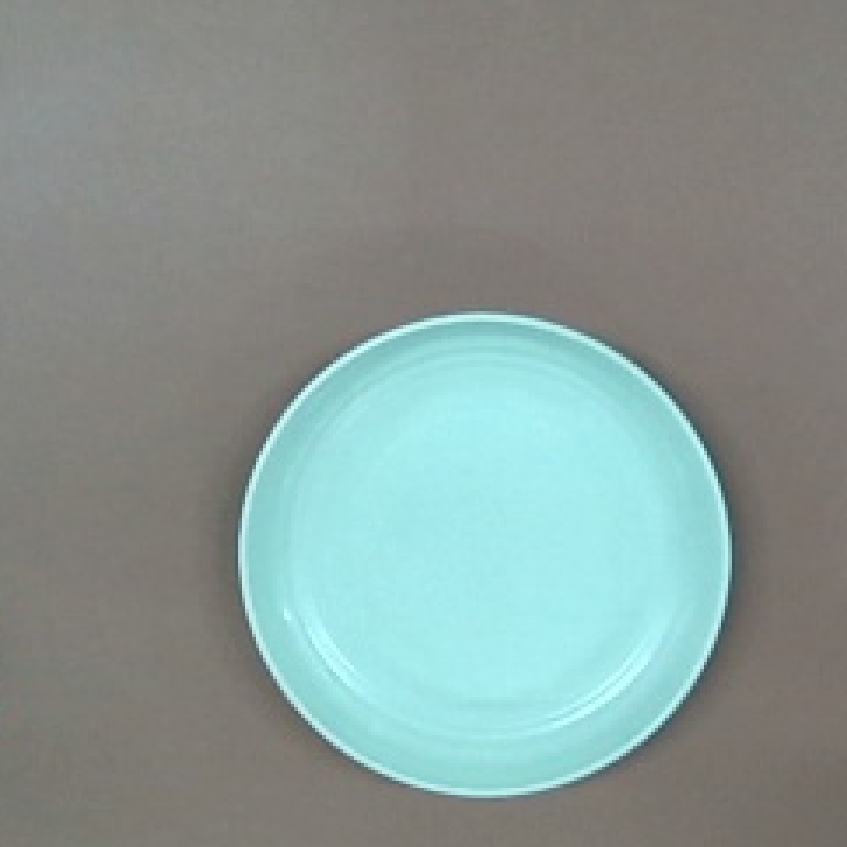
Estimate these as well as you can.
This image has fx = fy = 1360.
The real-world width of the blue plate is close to 19.9 centimetres.
